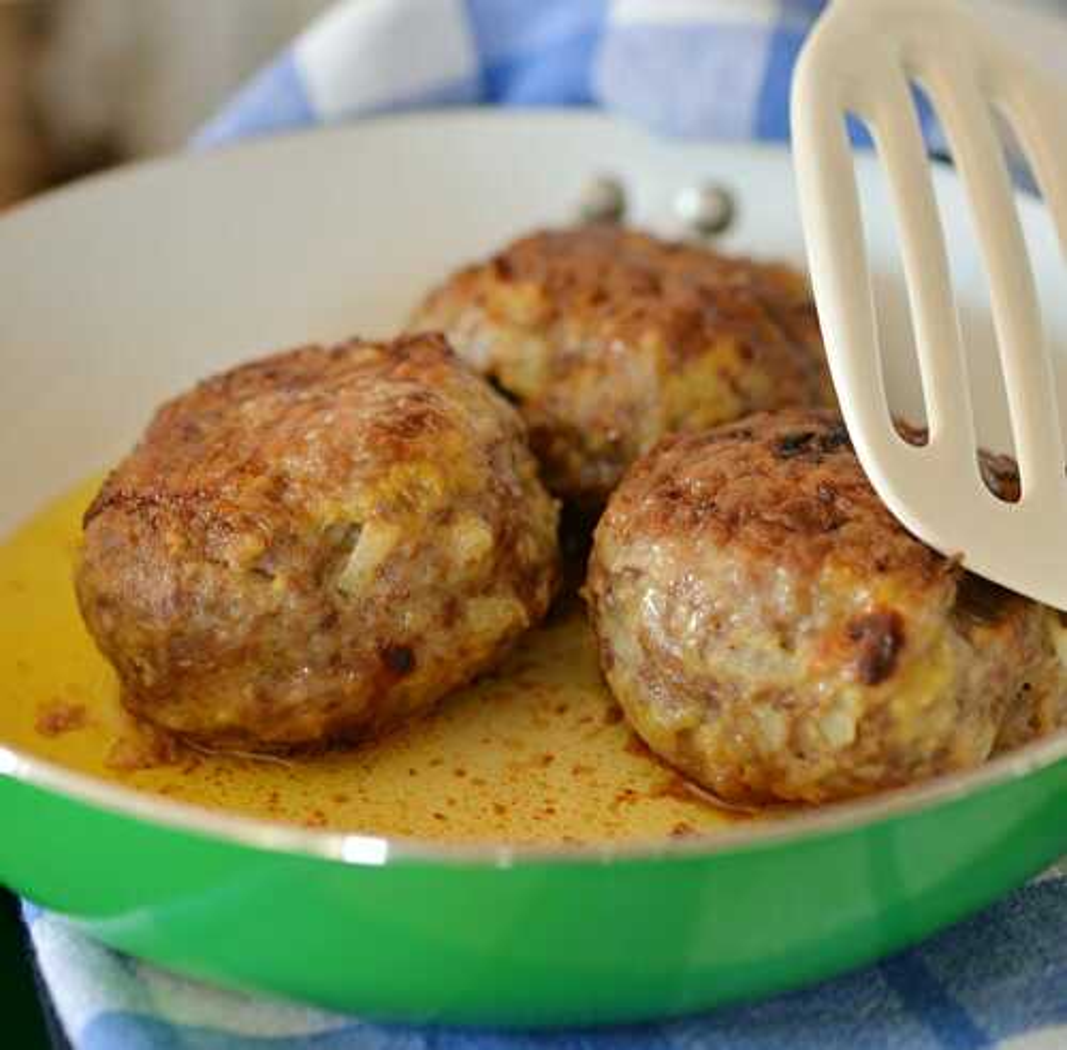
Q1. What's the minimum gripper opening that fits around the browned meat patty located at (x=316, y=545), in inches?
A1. 3.1 inches

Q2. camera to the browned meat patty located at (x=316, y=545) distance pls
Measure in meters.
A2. 0.479 meters

